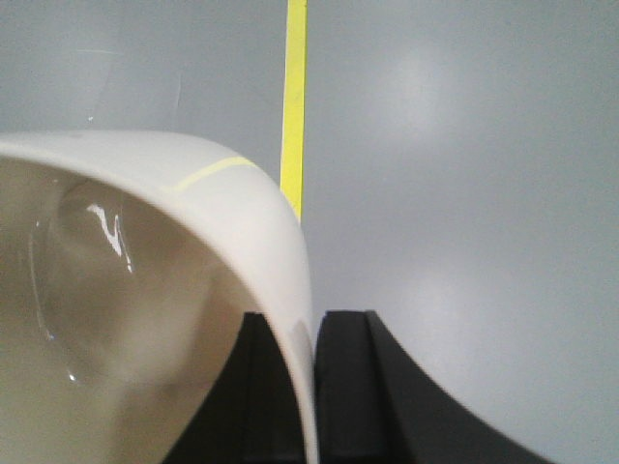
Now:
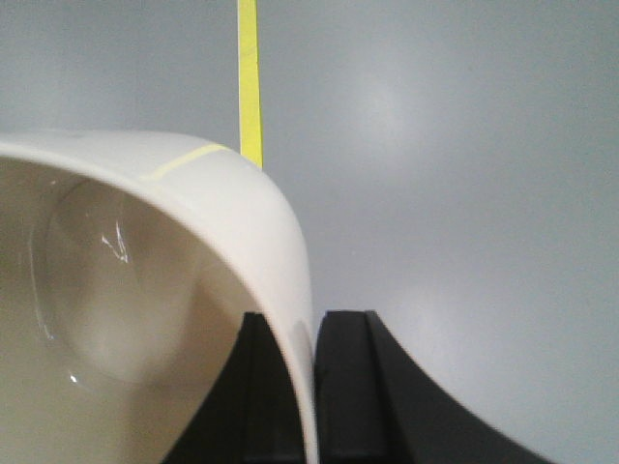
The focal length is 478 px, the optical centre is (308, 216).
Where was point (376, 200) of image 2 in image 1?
[409, 139]
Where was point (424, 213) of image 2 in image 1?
[452, 153]
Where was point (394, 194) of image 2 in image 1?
[426, 135]
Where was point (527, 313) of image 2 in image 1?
[542, 246]
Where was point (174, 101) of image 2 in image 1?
[228, 40]
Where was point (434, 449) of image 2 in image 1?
on the gripper
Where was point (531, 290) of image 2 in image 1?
[547, 226]
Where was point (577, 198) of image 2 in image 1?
[600, 149]
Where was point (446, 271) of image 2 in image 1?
[469, 204]
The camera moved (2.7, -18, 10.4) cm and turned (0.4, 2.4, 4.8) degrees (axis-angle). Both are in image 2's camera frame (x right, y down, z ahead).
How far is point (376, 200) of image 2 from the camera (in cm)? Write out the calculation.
Match in image 1: (409, 139)
Lens distortion: small
With the camera's turn undone = (409, 139) rotated by (-0.4, -2.4, -4.8) degrees = (382, 136)
Disparity in y = 136 - 200 = -64 px
Pixels from centre = 136 - 216 = -80 px
Depth = (focal length × move down - pixels from centre × move ahead) / disparity = (478 × (-18) - (-80) × 10.4) / (-64) = (-8604 - (-832)) / (-64) = -7772 / (-64) = 121.4 cm
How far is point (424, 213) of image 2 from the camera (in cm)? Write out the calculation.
Match in image 1: (452, 153)
Lens distortion: small
With the camera's turn undone = (452, 153) rotated by (-0.4, -2.4, -4.8) degrees = (425, 146)
Disparity in y = 146 - 213 = -67 px
Pixels from centre = 146 - 216 = -70 px
Depth = (focal length × move down - pixels from centre × move ahead) / disparity = (478 × (-18) - (-70) × 10.4) / (-67) = (-8604 - (-728)) / (-67) = -7876 / (-67) = 117.6 cm
